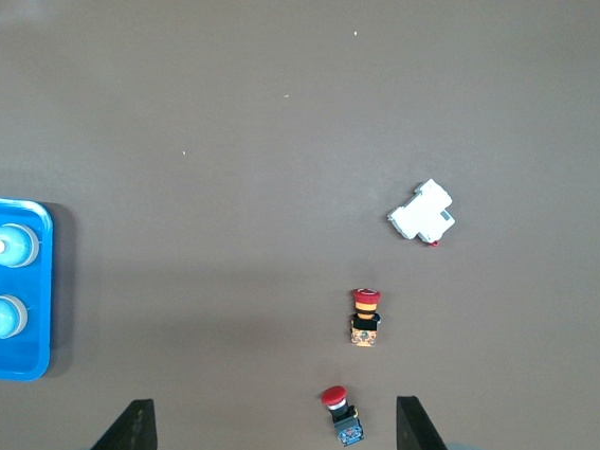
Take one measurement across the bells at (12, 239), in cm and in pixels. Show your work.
True span: about 6.2 cm
Edge pixels: (12, 223), (12, 267)
Span in pixels = 267 - 223 = 44 px
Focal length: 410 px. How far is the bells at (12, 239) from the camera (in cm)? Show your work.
Depth = focal length * true span / span in pixels = 410 * 6.2 / 44 = 57.8 cm
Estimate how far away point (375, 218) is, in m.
0.586
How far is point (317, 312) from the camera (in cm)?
60.0
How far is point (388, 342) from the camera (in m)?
0.600
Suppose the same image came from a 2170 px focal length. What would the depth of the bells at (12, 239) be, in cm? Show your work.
Depth = focal length * true span / span in pixels = 2170 * 6.2 / 44 = 305.8 cm
